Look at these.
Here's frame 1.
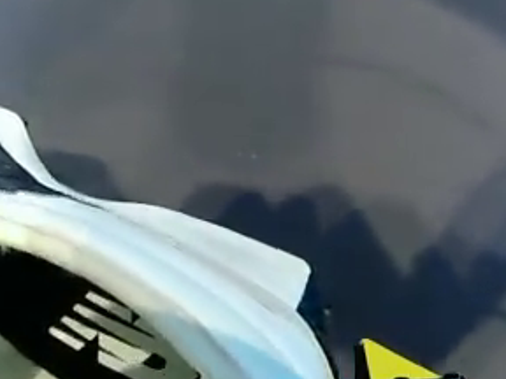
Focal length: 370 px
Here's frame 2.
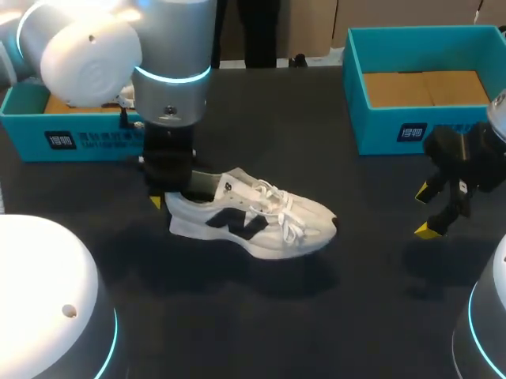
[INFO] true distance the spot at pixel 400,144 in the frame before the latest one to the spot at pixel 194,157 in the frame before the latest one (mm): 166
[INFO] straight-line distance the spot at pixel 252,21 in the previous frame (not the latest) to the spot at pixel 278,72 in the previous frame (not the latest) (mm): 56
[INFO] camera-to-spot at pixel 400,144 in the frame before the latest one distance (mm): 285
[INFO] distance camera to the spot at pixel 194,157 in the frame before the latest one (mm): 288
